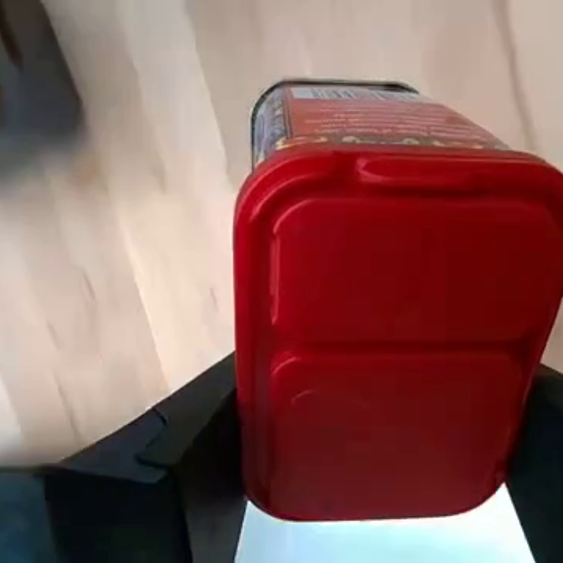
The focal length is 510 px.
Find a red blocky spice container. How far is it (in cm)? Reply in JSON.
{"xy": [407, 330], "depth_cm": 7.0}
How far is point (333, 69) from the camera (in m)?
0.325
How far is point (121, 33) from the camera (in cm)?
35.1
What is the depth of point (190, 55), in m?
0.344
